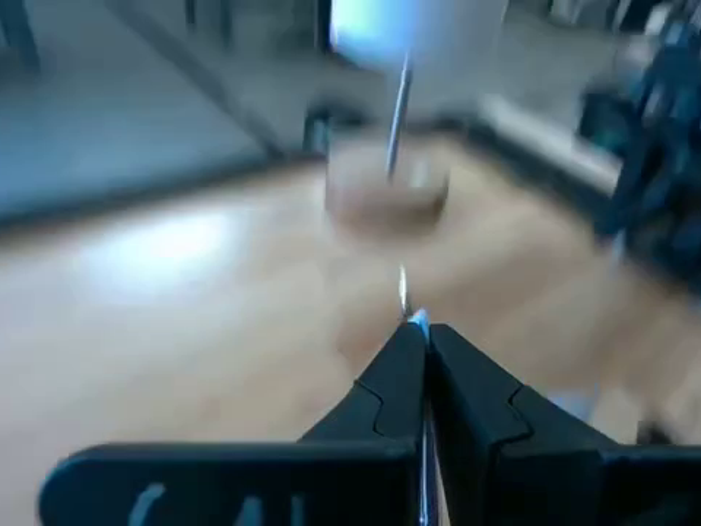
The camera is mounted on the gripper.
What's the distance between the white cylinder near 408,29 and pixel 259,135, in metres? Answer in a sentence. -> Between the white cylinder near 408,29 and pixel 259,135, the distance is 2.07 m.
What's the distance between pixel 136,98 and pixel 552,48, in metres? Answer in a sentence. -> Between pixel 136,98 and pixel 552,48, the distance is 3.37 m.
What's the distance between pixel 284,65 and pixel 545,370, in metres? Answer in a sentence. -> Between pixel 284,65 and pixel 545,370, the distance is 3.06 m.
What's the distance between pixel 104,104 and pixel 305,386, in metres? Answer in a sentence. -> Between pixel 104,104 and pixel 305,386, the distance is 2.48 m.
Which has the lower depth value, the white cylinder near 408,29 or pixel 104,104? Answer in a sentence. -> Weighing the white cylinder near 408,29 against pixel 104,104 for camera distance, the nearer is the white cylinder near 408,29.
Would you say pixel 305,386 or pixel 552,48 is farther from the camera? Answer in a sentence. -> Comparing how far pixel 305,386 and pixel 552,48 are from the camera, the farther is pixel 552,48.
